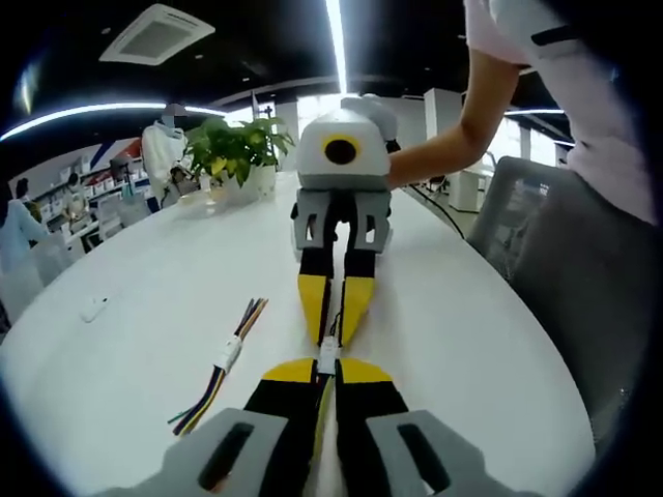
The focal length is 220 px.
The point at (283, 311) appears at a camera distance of 8 in.
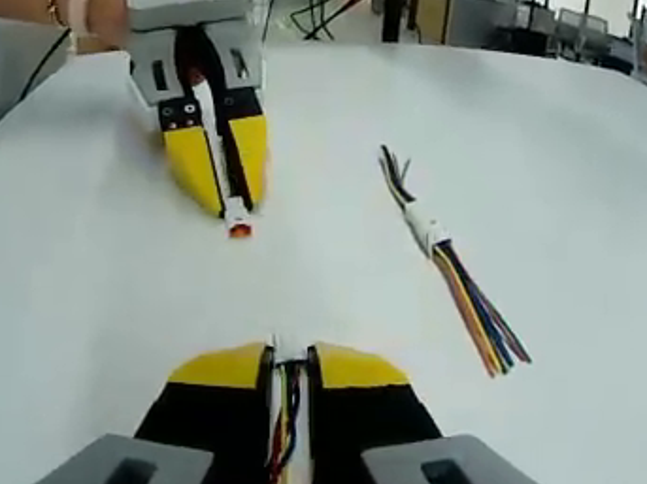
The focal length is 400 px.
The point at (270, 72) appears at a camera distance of 16 in.
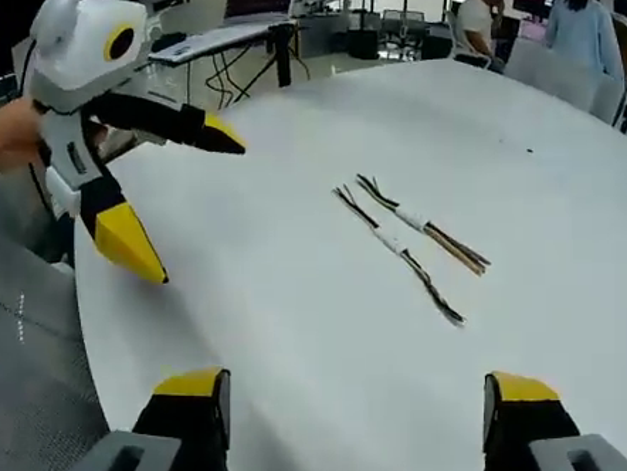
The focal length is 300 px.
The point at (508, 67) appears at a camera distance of 32 in.
